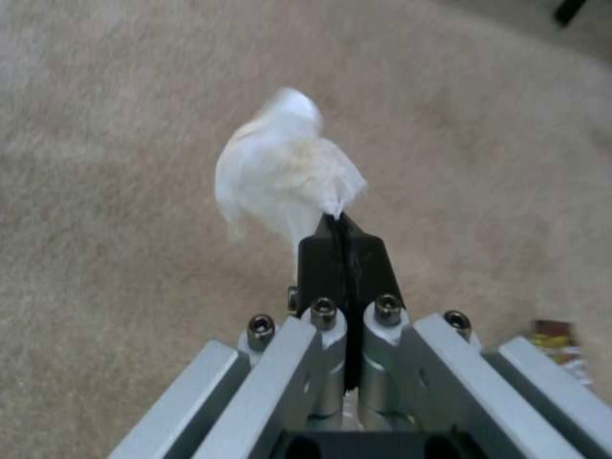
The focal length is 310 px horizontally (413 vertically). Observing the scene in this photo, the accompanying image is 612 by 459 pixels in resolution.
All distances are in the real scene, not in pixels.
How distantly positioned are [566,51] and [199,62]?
535mm

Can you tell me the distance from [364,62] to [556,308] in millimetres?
299

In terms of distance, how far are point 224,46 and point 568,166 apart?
0.44 metres

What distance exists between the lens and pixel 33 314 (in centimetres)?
24.3

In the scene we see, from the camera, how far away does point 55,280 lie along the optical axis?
10.00 inches

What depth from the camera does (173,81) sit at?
1.116 feet

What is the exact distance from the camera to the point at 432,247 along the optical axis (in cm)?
31.6

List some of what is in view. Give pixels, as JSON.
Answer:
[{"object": "tissue", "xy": [284, 169]}]

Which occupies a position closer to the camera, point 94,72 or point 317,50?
point 94,72

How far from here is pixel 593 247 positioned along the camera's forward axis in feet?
1.14

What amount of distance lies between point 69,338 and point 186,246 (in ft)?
0.33

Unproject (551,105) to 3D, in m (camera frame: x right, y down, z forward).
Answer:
(0.334, -0.129, 0.421)

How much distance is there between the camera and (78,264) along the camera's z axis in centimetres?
26.0

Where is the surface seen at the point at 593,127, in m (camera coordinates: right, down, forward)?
(0.389, -0.106, 0.419)

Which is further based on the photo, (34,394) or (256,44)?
(256,44)

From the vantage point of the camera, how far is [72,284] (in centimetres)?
25.4

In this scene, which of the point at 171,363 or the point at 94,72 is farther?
the point at 94,72

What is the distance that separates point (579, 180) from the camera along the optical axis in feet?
1.25
